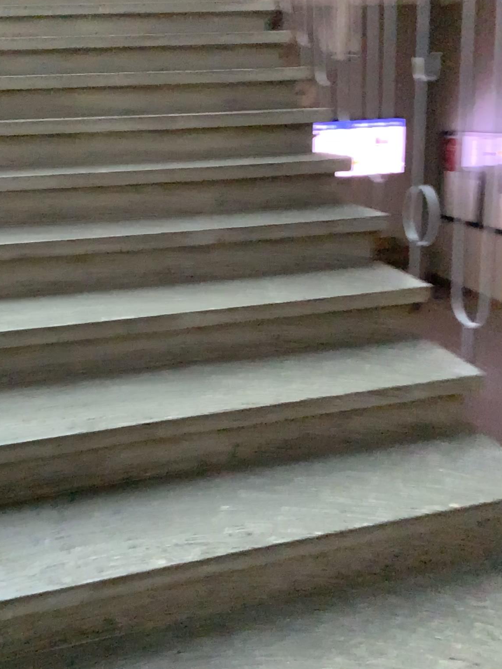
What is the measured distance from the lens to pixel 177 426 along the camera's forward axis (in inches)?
62.8

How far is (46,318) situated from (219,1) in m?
2.14

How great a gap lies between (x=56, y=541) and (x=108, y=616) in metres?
0.18

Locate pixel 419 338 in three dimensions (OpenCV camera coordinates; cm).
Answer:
(49, 1, 202)

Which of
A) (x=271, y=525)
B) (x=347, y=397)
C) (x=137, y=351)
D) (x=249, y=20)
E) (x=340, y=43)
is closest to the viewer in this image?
(x=271, y=525)

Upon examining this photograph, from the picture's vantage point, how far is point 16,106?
2599 millimetres

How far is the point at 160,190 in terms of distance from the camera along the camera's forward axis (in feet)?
7.67

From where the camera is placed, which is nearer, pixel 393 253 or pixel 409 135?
pixel 409 135

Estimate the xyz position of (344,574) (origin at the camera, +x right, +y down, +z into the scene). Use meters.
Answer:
(0.20, 0.51, 1.49)

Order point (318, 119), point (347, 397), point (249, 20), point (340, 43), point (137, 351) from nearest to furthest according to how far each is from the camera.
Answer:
point (347, 397)
point (137, 351)
point (340, 43)
point (318, 119)
point (249, 20)

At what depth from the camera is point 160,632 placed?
137cm

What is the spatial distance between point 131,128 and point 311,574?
70.7 inches

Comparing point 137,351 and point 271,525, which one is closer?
point 271,525

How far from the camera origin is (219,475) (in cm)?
164

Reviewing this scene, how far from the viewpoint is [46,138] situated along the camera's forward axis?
2.49 meters

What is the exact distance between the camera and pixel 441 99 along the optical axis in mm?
1752

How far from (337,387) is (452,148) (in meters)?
0.68

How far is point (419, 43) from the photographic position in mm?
1794

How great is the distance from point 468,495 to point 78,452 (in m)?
0.86

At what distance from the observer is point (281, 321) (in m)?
1.93

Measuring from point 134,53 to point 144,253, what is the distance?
1.33m

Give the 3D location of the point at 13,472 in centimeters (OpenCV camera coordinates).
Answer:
(-52, 30, 154)
